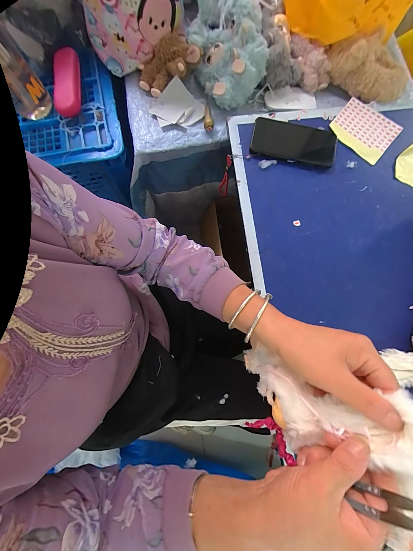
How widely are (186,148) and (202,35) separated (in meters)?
0.245

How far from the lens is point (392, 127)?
45.5 cm

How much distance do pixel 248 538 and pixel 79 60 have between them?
2.637 ft

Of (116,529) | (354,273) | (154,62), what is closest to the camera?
(116,529)

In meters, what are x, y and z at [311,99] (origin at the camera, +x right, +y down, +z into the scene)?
(0.232, -0.387, 0.494)

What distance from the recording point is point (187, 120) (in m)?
0.471

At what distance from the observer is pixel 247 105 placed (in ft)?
1.623

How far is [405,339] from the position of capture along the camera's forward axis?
38.2 centimetres

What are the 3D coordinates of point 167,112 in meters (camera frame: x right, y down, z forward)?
(-0.081, -0.341, 0.468)

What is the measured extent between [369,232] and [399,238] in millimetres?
58

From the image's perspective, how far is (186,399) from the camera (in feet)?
1.536

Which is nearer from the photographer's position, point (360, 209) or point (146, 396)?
point (146, 396)

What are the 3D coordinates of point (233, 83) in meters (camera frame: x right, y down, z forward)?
(0.055, -0.386, 0.451)

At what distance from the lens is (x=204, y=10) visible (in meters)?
0.465

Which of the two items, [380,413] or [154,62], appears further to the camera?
[154,62]

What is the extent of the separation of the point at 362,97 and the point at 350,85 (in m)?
0.039

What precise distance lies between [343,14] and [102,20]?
452 millimetres

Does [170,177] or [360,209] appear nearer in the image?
[360,209]

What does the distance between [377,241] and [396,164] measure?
170 mm

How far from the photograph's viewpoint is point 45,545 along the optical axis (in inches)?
8.43

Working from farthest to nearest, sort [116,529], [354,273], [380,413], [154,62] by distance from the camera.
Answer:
1. [154,62]
2. [354,273]
3. [116,529]
4. [380,413]

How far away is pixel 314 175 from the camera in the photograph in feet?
1.450

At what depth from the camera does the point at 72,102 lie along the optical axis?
0.449 metres
